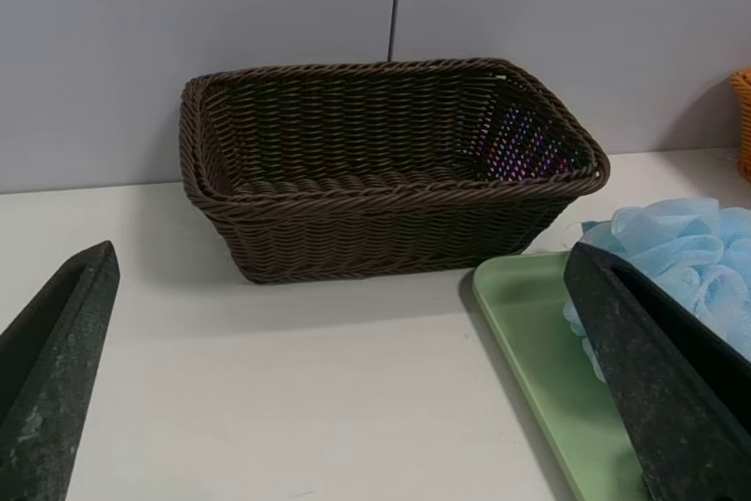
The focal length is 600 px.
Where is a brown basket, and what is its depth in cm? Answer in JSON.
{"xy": [374, 169], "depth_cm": 57.6}
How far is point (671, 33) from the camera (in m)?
0.54
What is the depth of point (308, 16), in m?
0.50
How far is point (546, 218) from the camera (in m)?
0.43
